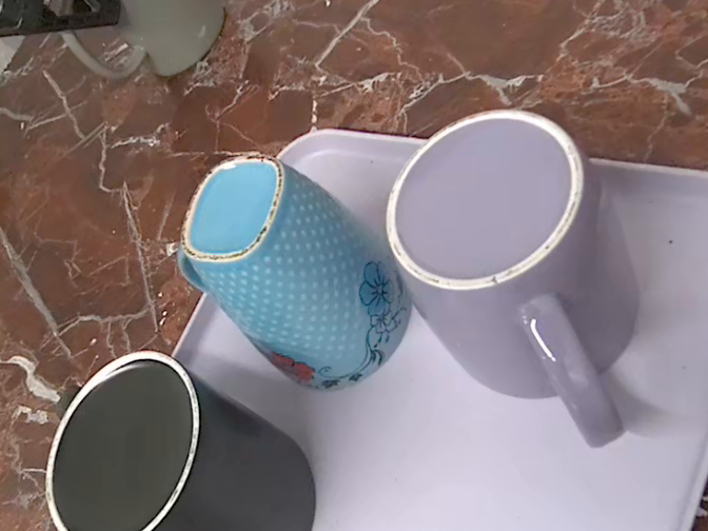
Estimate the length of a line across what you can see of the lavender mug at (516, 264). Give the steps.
Actual span ≈ 12.5 cm
Edge pixels: (455, 123), (595, 446)
Span in the image = √((595 − 455)² + (446 − 123)²) = 352 px
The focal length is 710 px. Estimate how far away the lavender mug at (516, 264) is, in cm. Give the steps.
Distance = focal length × actual span ÷ span in the image = 710 × 12.5 ÷ 352 = 25.2 cm
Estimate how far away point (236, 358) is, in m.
0.406
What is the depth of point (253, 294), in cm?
30.5
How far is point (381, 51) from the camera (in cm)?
46.1
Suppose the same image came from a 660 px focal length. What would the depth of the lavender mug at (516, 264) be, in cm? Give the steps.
Distance = focal length × actual span ÷ span in the image = 660 × 12.5 ÷ 352 = 23.4 cm
